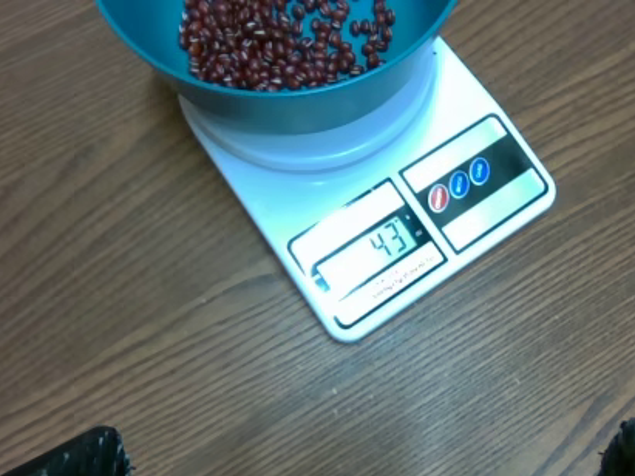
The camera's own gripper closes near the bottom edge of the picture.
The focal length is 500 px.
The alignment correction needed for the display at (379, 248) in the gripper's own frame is 4 mm right and 30 mm down.
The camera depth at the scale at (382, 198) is 270 mm.
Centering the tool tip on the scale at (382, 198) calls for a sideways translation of 5 mm right.
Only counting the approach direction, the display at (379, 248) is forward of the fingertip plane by 176 mm.
